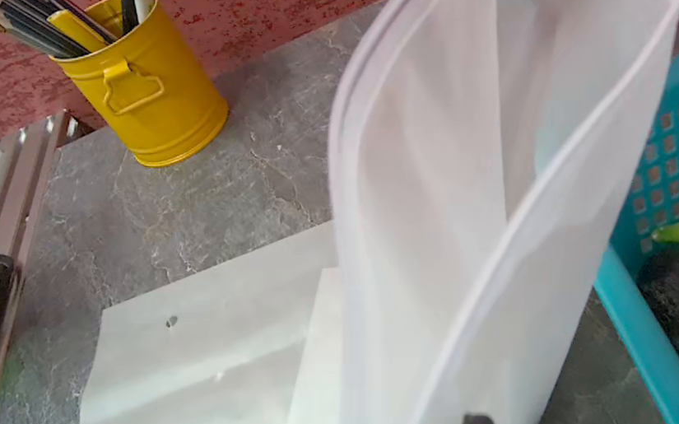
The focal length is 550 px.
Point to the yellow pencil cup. x=148, y=88
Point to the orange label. orange label not found
